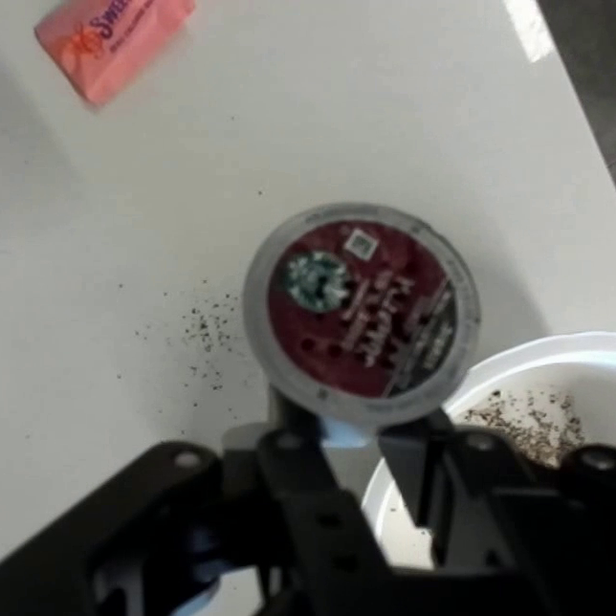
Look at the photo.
the pink sweetener packet at (x=113, y=43) depth value (millimetres): 240
the small white coffee pod at (x=366, y=311) breadth (millimetres): 48
spatial distance the small white coffee pod at (x=366, y=311) to the pink sweetener packet at (x=113, y=43) (millimetres): 152
the small white coffee pod at (x=366, y=311) z distance from camera (millimetres): 144
